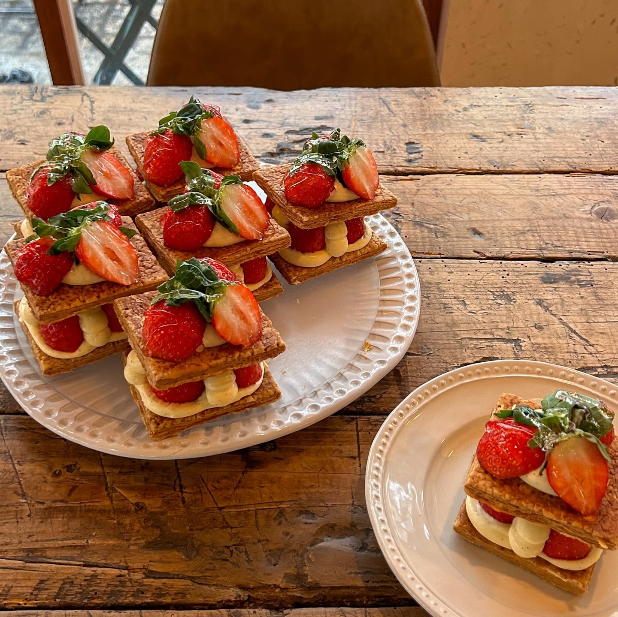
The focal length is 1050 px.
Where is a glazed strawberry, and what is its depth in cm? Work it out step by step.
Pixel: (578, 474)
Opposite edges: (566, 437), (592, 514)
Size in pixels = sqrt((592 - 566)^2 + (514 - 437)^2) = 81 px
Real size: about 3.8 cm
Distance from the camera = focal length * real size / size in pixels = 1050 * 3.8 / 81 = 49.3 cm
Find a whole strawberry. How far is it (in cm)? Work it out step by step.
Pixel: (508, 449)
Opposite edges: (481, 437), (541, 464)
Size in pixels = sqrt((541 - 481)^2 + (464 - 437)^2) = 66 px
Real size: about 3.2 cm
Distance from the camera = focal length * real size / size in pixels = 1050 * 3.2 / 66 = 50.9 cm
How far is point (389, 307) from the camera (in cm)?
68.1
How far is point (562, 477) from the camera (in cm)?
49.3
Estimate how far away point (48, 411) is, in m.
0.60
